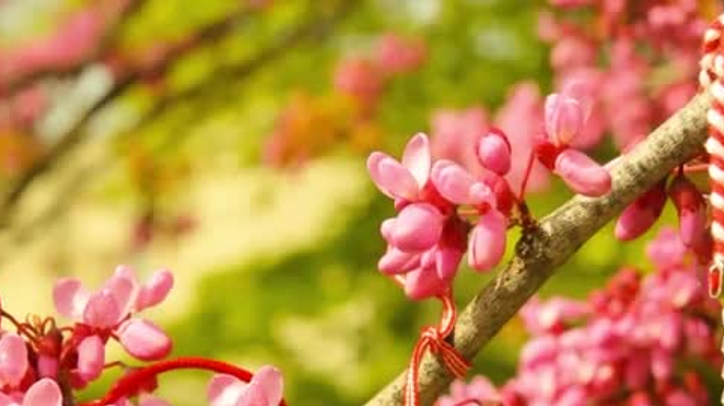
<question>Looking at the pink blossom at pixel x=116, y=315, how wide is it? A rough figure will do. Write numbers in words.</question>
<answer>Seventeen millimetres</answer>
<question>Tell me the distance from the viewpoint to the pink blossom at pixel x=116, y=315. A rough figure will do. Write numbers in words.</question>
<answer>Two hundred seventy-one millimetres</answer>
